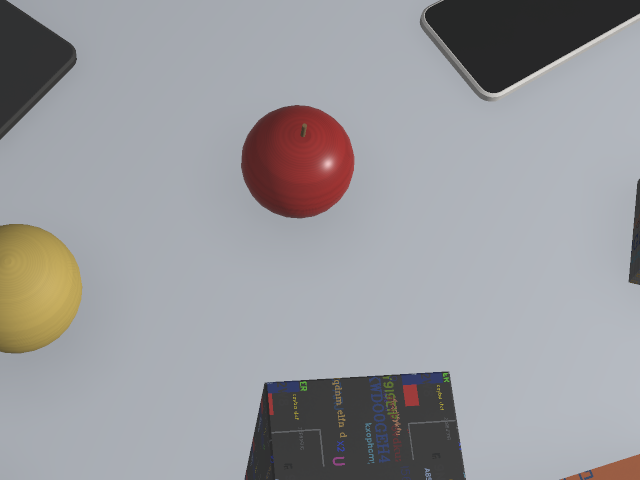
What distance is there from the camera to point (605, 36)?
756 mm

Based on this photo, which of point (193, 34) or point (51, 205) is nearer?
point (51, 205)

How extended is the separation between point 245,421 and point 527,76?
0.920 feet

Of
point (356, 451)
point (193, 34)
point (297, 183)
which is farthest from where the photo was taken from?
point (193, 34)

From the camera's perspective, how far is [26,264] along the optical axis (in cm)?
58.2

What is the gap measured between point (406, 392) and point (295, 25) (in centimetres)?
36.7

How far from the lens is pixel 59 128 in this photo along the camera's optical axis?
69.1cm

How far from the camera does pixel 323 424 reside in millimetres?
422

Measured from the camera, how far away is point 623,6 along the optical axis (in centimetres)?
76.6

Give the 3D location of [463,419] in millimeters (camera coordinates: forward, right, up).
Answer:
(641, 78, -97)

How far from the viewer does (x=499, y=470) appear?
631 mm

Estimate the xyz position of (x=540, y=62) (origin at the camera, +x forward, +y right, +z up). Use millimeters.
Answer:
(739, 138, 111)

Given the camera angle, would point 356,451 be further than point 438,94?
No

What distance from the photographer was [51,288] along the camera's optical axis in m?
0.59

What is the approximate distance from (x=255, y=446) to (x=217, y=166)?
0.25 metres

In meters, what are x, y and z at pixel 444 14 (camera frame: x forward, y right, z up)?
(0.747, 0.079, 0.142)

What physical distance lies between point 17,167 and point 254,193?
0.14m

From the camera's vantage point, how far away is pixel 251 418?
0.63 meters

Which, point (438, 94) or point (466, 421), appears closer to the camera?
point (466, 421)

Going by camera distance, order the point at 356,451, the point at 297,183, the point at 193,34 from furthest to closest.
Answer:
the point at 193,34, the point at 297,183, the point at 356,451

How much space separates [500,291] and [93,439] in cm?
24.1

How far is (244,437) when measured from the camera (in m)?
0.62

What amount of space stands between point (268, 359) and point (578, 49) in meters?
0.29
